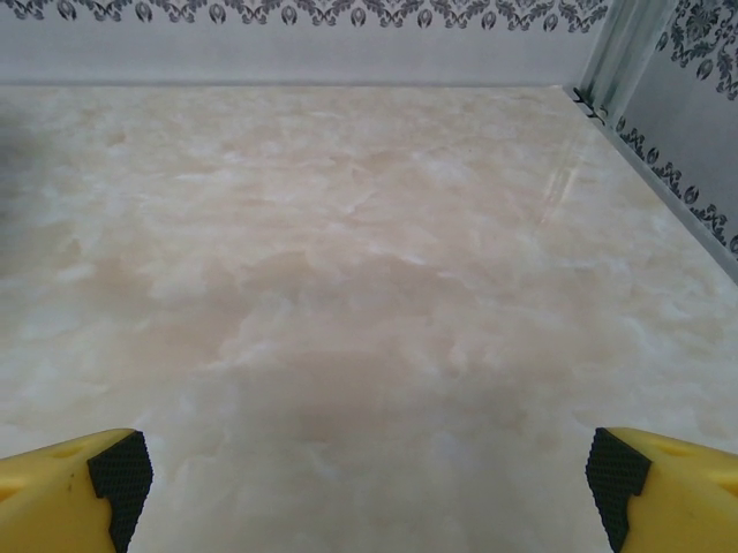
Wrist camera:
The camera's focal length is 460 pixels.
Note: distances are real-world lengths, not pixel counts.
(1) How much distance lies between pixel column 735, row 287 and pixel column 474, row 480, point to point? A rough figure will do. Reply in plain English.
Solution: Approximately 20 centimeters.
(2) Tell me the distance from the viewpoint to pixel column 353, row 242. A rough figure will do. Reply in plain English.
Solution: About 26 centimeters.
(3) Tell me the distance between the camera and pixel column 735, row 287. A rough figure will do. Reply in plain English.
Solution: Around 25 centimeters.
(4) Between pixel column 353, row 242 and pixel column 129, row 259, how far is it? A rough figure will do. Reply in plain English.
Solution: About 12 centimeters, straight-line.
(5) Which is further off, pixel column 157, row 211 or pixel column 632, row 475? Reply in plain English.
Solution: Pixel column 157, row 211 is the farther one.
